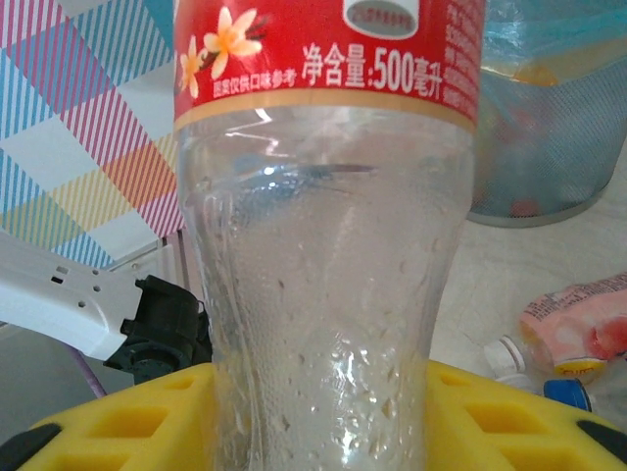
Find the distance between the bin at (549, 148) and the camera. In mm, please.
Roughly 372 mm
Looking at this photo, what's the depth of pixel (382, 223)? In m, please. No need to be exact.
Roughly 0.06 m
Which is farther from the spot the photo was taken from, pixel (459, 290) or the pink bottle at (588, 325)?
Pixel (459, 290)
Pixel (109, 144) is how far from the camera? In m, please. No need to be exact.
Roughly 0.56 m
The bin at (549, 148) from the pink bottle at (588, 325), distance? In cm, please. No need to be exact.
Roughly 17 cm
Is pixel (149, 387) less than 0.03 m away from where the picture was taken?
Nope
